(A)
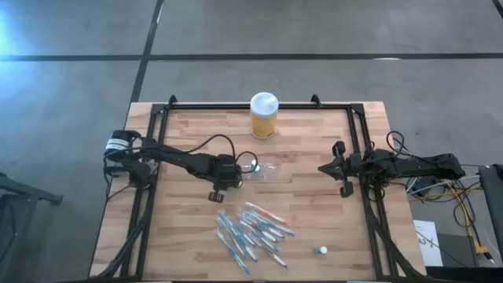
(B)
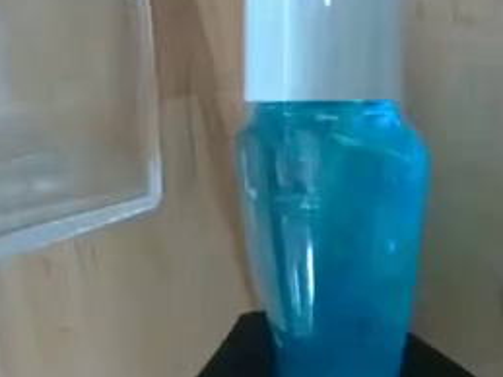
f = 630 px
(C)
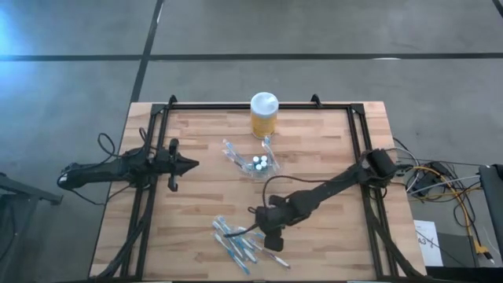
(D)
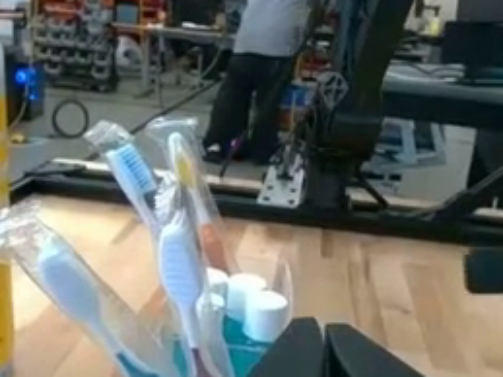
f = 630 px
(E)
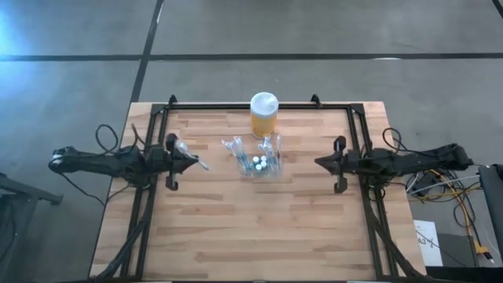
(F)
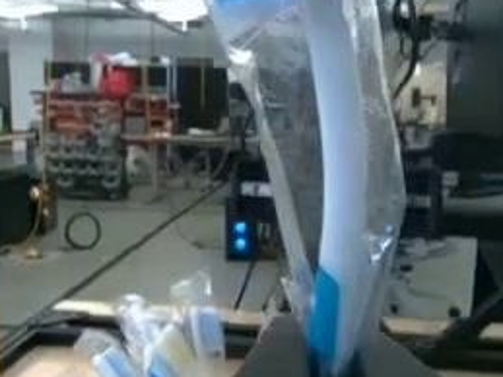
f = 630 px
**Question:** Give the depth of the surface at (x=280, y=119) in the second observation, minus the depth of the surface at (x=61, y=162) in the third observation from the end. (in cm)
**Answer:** -77.4

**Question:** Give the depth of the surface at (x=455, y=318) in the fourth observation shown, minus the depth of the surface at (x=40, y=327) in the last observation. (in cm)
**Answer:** -25.1

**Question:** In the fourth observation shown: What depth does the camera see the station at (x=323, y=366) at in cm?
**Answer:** 8.7

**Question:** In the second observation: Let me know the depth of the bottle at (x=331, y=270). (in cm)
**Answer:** 8.6

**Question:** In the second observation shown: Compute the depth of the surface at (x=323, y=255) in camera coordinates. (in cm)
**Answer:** 8.6

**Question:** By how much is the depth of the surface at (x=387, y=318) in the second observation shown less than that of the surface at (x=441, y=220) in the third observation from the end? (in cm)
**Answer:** 65.1

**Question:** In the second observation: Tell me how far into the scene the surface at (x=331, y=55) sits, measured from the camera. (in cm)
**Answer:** 8.5

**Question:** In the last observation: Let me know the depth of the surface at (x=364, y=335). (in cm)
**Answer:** 9.0

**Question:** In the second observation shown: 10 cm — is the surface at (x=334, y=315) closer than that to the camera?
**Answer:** yes

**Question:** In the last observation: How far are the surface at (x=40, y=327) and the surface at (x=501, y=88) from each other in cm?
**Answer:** 81.8

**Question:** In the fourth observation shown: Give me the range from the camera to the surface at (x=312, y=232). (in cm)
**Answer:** 72.6

